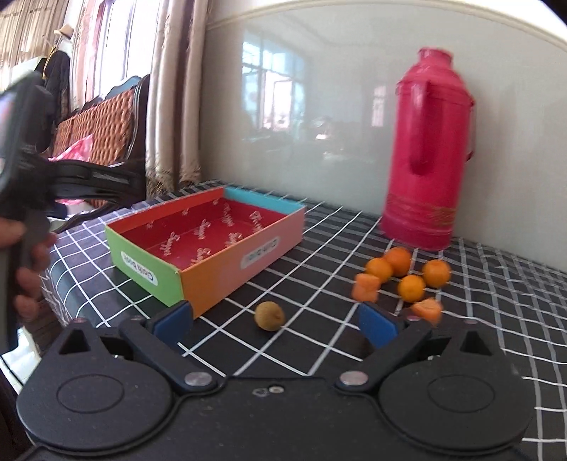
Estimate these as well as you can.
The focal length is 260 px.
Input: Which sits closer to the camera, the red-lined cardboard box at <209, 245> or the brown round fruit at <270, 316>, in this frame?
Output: the brown round fruit
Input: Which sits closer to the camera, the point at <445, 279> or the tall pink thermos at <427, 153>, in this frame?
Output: the point at <445, 279>
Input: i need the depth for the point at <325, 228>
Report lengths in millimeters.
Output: ~461 millimeters
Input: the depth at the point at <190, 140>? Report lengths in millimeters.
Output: ~701 millimeters
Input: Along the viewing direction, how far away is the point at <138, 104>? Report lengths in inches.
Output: ~28.1 inches
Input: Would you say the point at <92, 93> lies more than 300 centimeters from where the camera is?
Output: no
